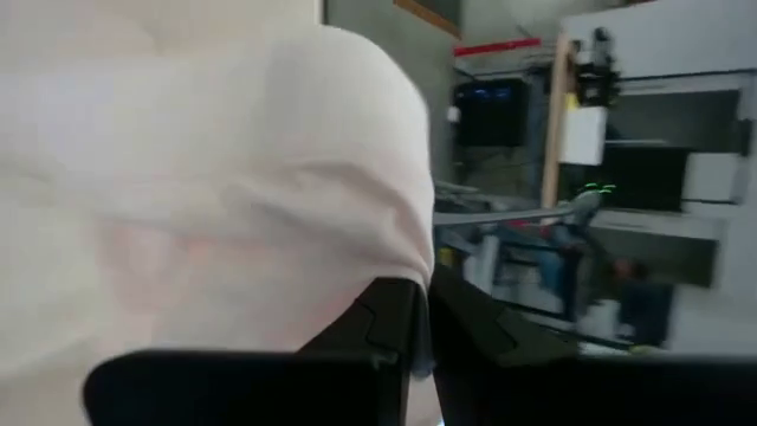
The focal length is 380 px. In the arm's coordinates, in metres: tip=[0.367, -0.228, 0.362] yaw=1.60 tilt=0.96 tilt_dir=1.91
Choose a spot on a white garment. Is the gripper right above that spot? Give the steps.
White garment: pixel (396, 256)
Spot straight below the gripper: (61, 211)
Gap right in the image ≈ -0.009 m, ignoring height (the point only appears right of the landing spot because of the viewpoint)
Gap up in the image ≈ 0.008 m, ignoring height (the point only appears below the landing spot because of the viewpoint)
Image right, in the arm's axes = (cos(yaw), sin(yaw)) = (cos(1.60), sin(1.60)) = (-0.029, 1.000)
Image up, in the arm's axes = (-sin(yaw), cos(yaw)) = (-1.000, -0.029)
Move = gap right · image right + gap up · image up = -0.009 · (-0.029, 1.000) + 0.008 · (-1.000, -0.029) = (-0.008, -0.009) m
New position = tip + move = (0.367, -0.228) + (-0.008, -0.009) = (0.359, -0.237) m
Length of the move = √((-0.008)² + (-0.009)²) = 0.012 m
Lined up (within 0.02 m)? 0.012 < 0.02, so yes
